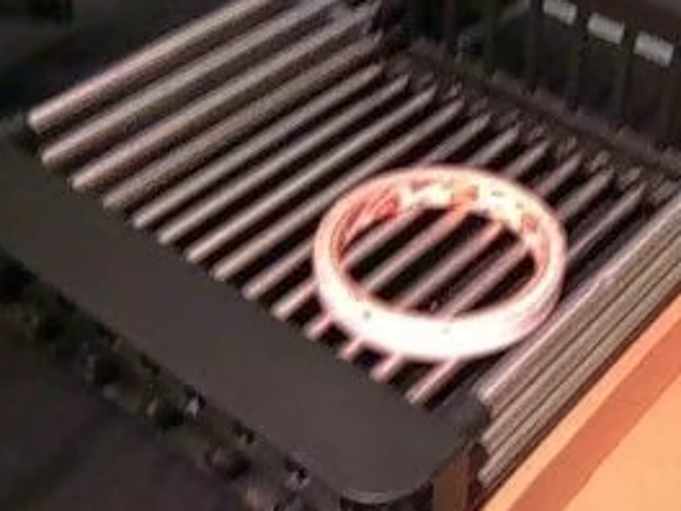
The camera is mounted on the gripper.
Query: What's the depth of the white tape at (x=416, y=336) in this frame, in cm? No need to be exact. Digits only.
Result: 35
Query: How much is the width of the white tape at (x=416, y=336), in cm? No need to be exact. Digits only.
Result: 9
